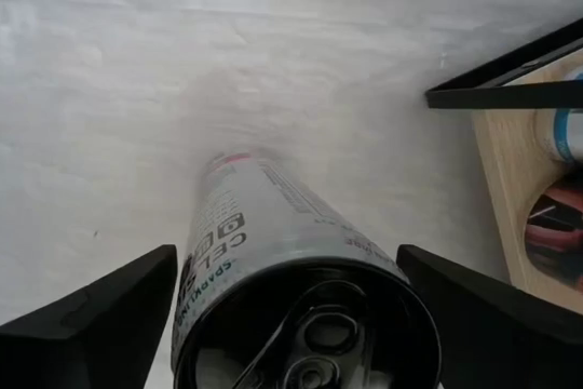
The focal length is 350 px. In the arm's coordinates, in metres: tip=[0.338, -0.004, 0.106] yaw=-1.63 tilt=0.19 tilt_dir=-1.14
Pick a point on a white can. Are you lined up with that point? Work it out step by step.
White can: at (234, 292)
Where the gripper would land: (283, 258)
Error right in the image ≈ -0.020 m
Error up in the image ≈ 0.011 m, after correcting for the viewing angle (in raw pixels, the point is below the landing spot)
Image right, in the arm's axes = (cos(yaw), sin(yaw)) = (cos(-1.63), sin(-1.63)) = (-0.059, -0.998)
Image up, in the arm's axes = (-sin(yaw), cos(yaw)) = (0.998, -0.059)
Move = error right × image right + error up × image up = -0.020 × (-0.059, -0.998) + 0.011 × (0.998, -0.059) = (0.012, 0.019) m
Target = tip + move = (0.338, -0.004) + (0.012, 0.019) = (0.350, 0.015) m
Length of the move = √(0.012² + 0.019²) = 0.022 m
Lined up (within 0.02 m)? 0.022 ≥ 0.02, so no
